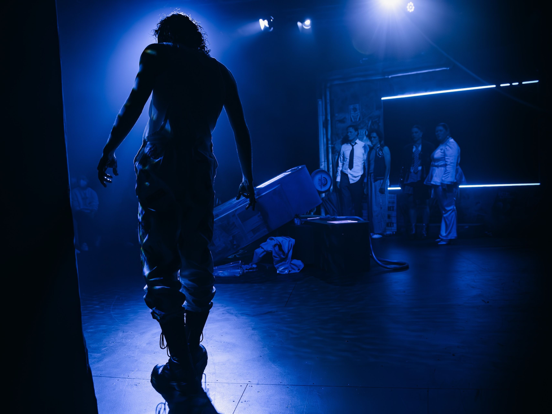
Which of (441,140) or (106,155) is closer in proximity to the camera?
(106,155)

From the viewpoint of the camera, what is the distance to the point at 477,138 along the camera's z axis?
689 centimetres

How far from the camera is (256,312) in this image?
269 cm

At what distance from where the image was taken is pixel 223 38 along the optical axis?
718 cm

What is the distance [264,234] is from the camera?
14.8 feet

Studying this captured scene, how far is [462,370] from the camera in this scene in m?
1.63

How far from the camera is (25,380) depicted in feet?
2.45

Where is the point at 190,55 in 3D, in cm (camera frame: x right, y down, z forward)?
(-37, -65, 154)

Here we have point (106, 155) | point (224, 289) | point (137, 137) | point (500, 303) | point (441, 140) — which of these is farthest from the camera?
point (137, 137)

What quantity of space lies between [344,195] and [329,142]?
126 centimetres

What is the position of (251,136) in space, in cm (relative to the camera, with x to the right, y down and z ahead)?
(-55, -156, 793)

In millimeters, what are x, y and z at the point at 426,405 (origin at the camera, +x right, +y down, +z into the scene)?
(574, 757, 1356)

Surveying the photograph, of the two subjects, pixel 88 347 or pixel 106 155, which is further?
pixel 88 347

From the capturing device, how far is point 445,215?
5.93m

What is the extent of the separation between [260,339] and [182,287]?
76 cm

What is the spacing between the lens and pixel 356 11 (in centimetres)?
665

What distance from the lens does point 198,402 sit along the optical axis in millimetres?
1431

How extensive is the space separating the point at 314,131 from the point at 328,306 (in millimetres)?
5676

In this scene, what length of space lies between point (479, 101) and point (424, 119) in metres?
1.00

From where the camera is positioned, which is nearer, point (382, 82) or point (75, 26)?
point (75, 26)

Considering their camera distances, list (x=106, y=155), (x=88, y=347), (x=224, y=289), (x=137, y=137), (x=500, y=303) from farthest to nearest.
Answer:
(x=137, y=137), (x=224, y=289), (x=500, y=303), (x=88, y=347), (x=106, y=155)

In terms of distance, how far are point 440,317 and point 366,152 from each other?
5.49m

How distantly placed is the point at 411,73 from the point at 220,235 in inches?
214
